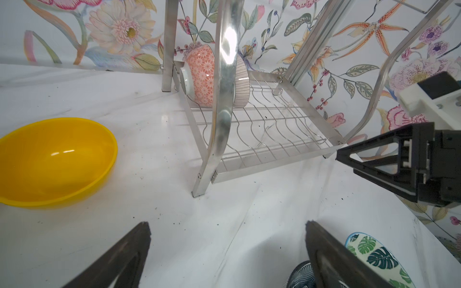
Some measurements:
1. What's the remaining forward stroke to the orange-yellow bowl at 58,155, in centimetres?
12.7
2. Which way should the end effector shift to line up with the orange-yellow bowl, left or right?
left
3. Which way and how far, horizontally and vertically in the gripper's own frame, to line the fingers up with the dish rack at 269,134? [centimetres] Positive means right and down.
(11.6, 9.4)
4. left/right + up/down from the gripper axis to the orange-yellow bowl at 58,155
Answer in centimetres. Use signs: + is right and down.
(-22.6, 2.7)
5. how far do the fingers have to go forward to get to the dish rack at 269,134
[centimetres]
33.2
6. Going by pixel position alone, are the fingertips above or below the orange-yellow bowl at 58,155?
below
